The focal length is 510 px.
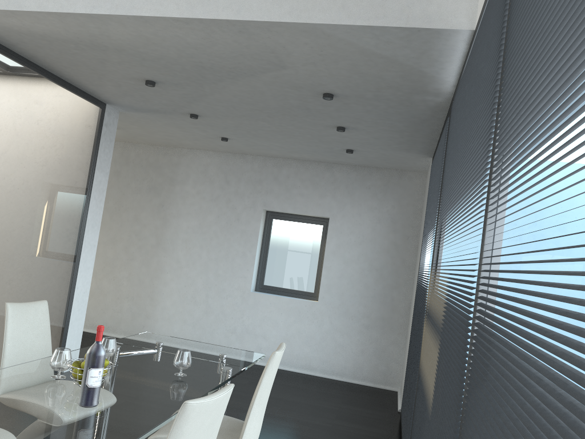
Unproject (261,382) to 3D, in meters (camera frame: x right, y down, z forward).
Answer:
(-0.16, 0.82, 2.57)

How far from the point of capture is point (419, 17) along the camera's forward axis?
2.59m

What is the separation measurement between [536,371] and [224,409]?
1.29 m

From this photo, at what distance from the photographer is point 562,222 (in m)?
0.78

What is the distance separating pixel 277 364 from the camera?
2672 mm

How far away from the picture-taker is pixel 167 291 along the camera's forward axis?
22.5ft

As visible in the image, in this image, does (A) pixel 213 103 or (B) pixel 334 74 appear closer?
(B) pixel 334 74

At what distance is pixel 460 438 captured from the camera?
1394mm

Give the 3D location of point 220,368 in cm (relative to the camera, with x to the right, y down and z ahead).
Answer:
(-42, 89, 300)

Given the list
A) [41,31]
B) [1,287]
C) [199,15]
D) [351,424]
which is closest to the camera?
[199,15]

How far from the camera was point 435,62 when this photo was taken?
298 centimetres

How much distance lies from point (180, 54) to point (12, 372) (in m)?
2.19

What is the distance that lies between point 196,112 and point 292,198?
6.82 ft

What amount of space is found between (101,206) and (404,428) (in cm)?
361

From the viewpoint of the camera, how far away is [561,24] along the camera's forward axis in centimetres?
90

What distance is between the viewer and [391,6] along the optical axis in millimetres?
2625

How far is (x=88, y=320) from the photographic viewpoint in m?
7.06

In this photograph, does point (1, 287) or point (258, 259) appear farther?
point (258, 259)

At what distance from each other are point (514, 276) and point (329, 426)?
3879mm

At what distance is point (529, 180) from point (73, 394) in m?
2.02

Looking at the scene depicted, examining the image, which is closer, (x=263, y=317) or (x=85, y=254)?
(x=85, y=254)

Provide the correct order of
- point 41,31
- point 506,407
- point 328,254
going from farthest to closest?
point 328,254 → point 41,31 → point 506,407

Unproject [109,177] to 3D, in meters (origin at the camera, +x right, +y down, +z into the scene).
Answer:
(-2.61, -0.60, 7.21)
